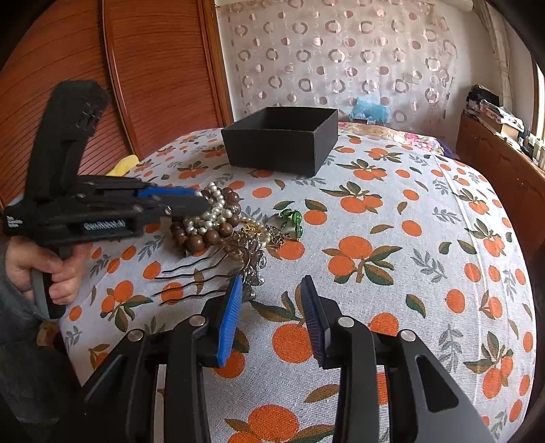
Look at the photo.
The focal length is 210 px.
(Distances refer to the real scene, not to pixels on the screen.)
[INFO] distance from the point at (348, 388) to the point at (114, 139): 108.9 cm.
[INFO] depth reading for the point at (444, 202): 18.3 cm.
[INFO] lens-to-point at (167, 280) distance: 16.0 cm.
[INFO] the point at (369, 80) → the point at (186, 293) length: 217.7 cm.
[INFO] spatial distance the point at (167, 280) to the point at (444, 202): 30.1 cm.
[INFO] the point at (369, 80) range from camera: 144.1 cm.
[INFO] distance from camera to the point at (205, 96): 111.8 cm.
[INFO] the point at (186, 293) or the point at (114, 139) nearer camera: The point at (186, 293).
